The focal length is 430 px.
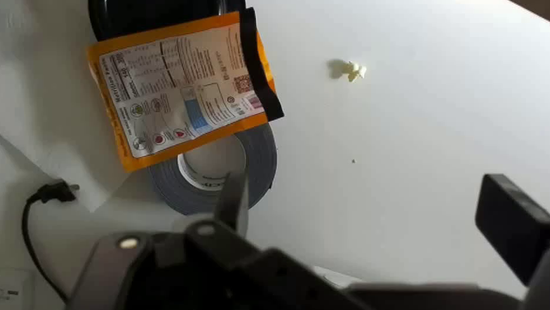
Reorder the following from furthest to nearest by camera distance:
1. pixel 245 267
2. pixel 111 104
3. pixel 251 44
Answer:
pixel 111 104 > pixel 251 44 > pixel 245 267

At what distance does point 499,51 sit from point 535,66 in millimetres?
51

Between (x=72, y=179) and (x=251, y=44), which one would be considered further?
(x=72, y=179)

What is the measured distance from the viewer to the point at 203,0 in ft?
1.520

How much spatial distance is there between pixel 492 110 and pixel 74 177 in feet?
1.783

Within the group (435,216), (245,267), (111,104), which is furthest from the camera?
(435,216)

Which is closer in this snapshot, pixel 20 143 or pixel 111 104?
pixel 111 104

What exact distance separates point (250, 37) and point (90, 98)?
23.4 centimetres

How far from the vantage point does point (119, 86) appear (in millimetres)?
472

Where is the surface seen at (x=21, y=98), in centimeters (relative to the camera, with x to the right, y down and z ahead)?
(-30.6, -6.9, 52.3)

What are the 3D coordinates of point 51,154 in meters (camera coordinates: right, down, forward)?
(-0.279, -0.001, 0.543)

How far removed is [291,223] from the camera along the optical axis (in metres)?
0.587

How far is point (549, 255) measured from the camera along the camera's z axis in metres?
0.098

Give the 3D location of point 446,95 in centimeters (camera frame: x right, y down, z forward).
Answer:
(21.9, -7.6, 54.6)

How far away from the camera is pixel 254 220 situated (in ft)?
1.915

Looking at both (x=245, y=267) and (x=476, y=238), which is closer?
(x=245, y=267)

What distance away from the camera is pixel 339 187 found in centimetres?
57.6

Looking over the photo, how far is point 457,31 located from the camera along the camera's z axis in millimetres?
524

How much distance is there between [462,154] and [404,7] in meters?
0.206

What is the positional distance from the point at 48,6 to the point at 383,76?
40.8 cm

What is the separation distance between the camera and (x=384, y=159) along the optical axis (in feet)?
1.861

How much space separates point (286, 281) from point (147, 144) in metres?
0.430

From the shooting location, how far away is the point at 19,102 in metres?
0.524
